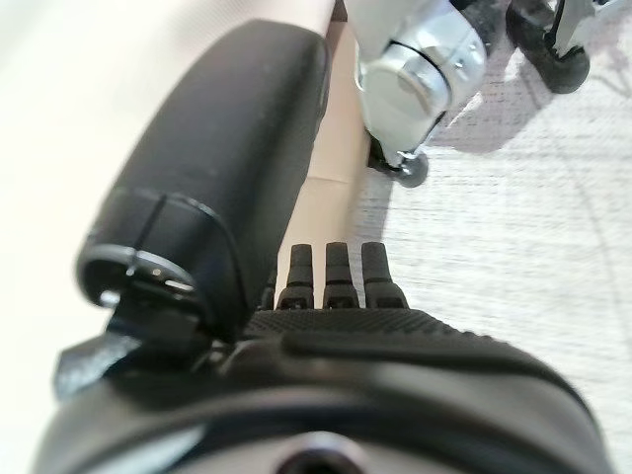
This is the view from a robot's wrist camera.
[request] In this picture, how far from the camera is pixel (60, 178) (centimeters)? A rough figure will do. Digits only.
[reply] 31
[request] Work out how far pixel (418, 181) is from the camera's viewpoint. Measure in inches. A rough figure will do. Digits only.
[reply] 23
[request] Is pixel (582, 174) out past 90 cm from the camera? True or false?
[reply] False
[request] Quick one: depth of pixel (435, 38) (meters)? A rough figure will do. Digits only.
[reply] 0.25
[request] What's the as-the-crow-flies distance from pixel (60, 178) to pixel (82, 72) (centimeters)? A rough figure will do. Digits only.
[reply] 11
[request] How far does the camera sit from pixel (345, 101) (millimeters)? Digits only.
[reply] 439
